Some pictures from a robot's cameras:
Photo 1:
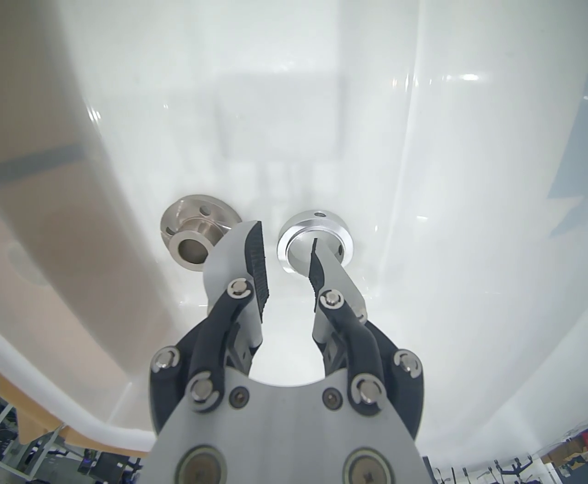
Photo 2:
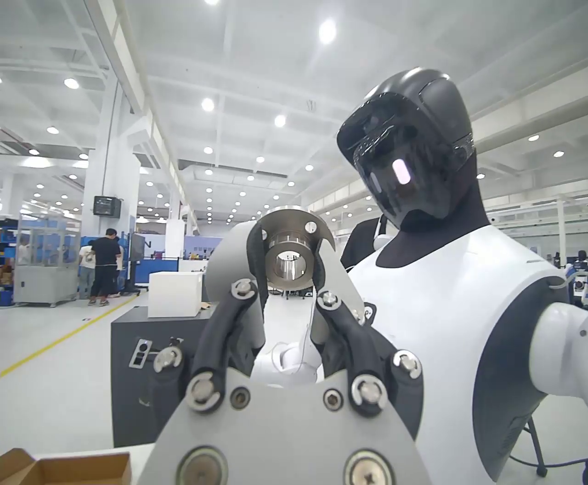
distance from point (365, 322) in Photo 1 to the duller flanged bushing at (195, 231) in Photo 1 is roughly 10 cm
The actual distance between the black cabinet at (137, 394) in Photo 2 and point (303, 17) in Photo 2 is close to 474 cm.
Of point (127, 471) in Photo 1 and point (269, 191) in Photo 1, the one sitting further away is point (127, 471) in Photo 1.
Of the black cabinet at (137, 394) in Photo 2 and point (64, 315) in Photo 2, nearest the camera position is the black cabinet at (137, 394) in Photo 2.
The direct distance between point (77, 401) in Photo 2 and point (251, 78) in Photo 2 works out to 526 cm.
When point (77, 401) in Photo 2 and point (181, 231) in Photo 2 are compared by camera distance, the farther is point (181, 231) in Photo 2.
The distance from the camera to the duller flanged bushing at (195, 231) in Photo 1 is 13 cm.
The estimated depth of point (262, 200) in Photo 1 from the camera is 14 cm.
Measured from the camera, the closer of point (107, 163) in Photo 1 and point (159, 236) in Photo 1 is point (107, 163) in Photo 1.
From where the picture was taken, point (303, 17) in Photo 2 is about 307 cm away.
